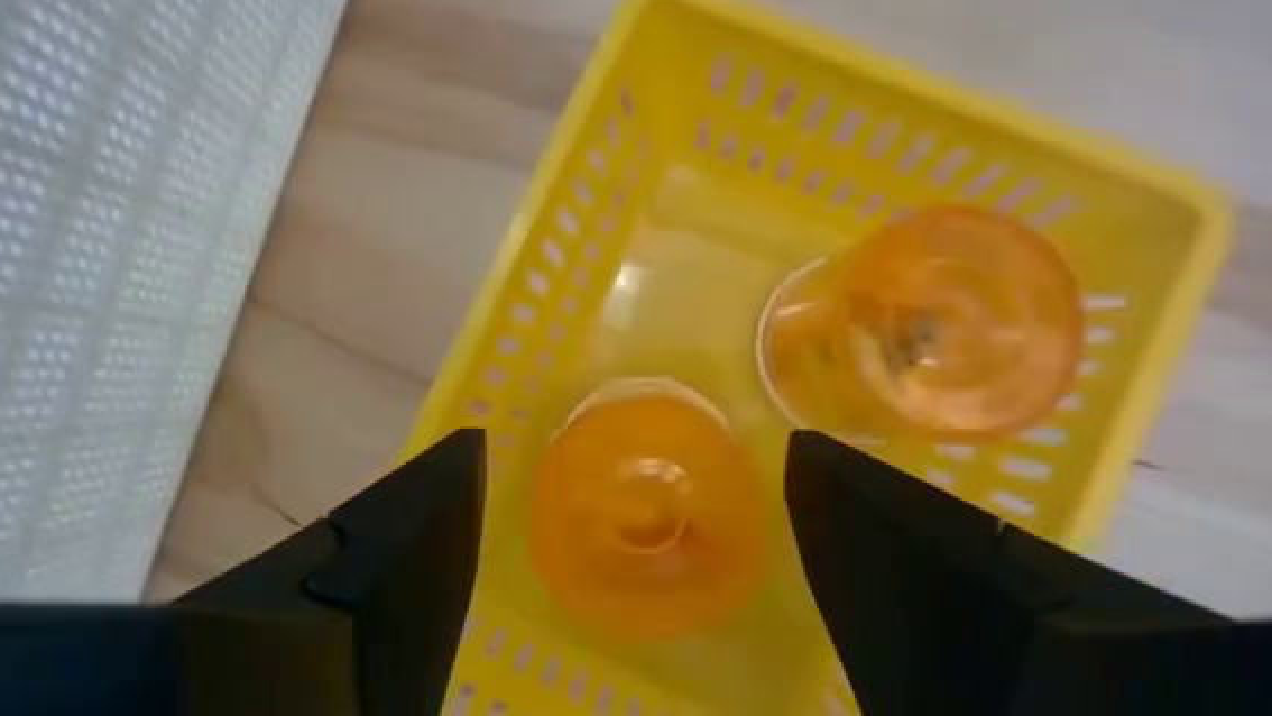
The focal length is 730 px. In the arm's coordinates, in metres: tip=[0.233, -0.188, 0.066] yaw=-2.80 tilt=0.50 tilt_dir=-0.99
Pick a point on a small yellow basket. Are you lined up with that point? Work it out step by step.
Small yellow basket: pixel (591, 241)
Going straight down, the gripper lands at: (645, 451)
Offset right in the image ≈ -0.012 m
Offset up in the image ≈ 0.046 m
Image right, in the arm's axes = (cos(yaw), sin(yaw)) = (cos(-2.80), sin(-2.80)) = (-0.942, -0.335)
Image up, in the arm's axes = (-sin(yaw), cos(yaw)) = (0.335, -0.942)
Move = offset right · image right + offset up · image up = -0.012 · (-0.942, -0.335) + 0.046 · (0.335, -0.942) = (0.027, -0.039) m
Target = tip + move = (0.233, -0.188) + (0.027, -0.039) = (0.260, -0.227) m
Length of the move = √(0.027² + (-0.039)²) = 0.047 m
Lined up (within 0.02 m)? 0.047 ≥ 0.02, so no
